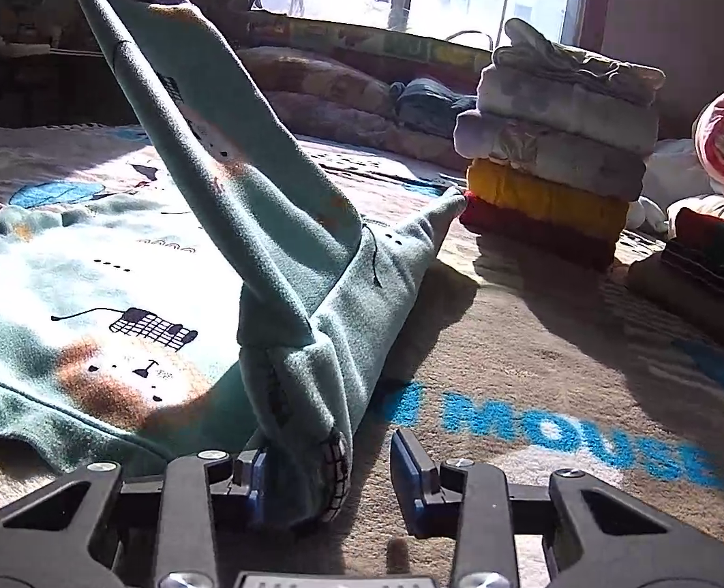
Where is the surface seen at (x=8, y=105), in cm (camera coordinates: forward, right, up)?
(119.7, -106.1, 59.4)

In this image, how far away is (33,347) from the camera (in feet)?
0.58

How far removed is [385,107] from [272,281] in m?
1.41

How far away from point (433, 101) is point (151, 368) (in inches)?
51.71

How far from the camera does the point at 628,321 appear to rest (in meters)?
0.39

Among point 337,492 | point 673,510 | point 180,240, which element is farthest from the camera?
point 180,240

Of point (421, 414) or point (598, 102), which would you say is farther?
point (598, 102)

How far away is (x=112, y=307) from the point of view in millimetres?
224

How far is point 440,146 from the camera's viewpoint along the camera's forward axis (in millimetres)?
1326

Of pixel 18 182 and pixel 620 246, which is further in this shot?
pixel 620 246

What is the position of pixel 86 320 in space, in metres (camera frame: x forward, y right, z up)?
(0.208, -0.125, -0.011)

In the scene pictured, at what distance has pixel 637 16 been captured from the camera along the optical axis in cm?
150.0

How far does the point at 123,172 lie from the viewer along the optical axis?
1.743 ft

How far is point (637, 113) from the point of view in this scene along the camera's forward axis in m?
0.47

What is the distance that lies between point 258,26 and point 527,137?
1573mm

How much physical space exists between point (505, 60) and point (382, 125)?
86.1cm

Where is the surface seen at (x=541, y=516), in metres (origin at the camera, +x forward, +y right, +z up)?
(0.088, 0.035, -0.043)

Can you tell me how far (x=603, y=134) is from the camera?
48.8cm

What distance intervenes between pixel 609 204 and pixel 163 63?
1.532 ft

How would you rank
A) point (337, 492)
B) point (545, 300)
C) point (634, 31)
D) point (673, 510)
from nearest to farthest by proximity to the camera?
1. point (337, 492)
2. point (673, 510)
3. point (545, 300)
4. point (634, 31)

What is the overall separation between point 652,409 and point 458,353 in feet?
0.39

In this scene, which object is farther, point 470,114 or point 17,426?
point 470,114

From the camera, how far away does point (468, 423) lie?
209mm
